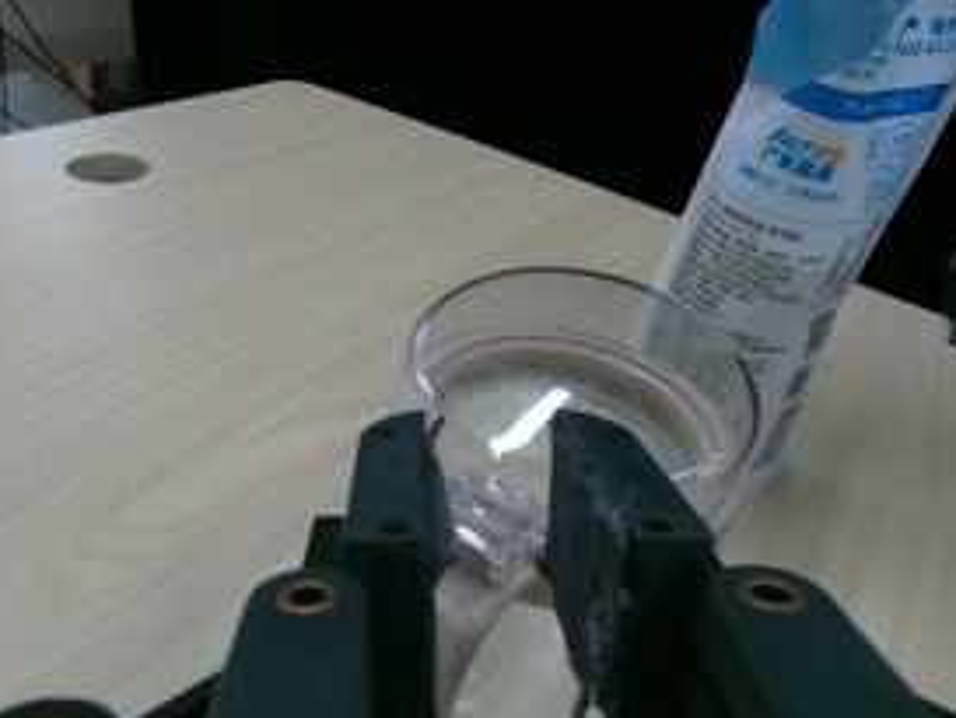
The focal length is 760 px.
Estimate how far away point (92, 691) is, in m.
0.202
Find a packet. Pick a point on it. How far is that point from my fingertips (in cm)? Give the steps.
Where the fingertips would meet: at (500, 463), depth ≈ 11.2 cm
Packet: at (859, 68), depth ≈ 19.6 cm
Forward = object depth - fingertip depth = 19.6 - 11.2 = 8.4 cm
Right of the fingertips ≈ 10.2 cm
Down from the fingertips ≈ -9.8 cm
Distance = √(forward² + right² + down²) = √(8.4² + 10.2² + (-9.8)²) = 16.5 cm
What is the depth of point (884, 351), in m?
0.414
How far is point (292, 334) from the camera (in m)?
0.350
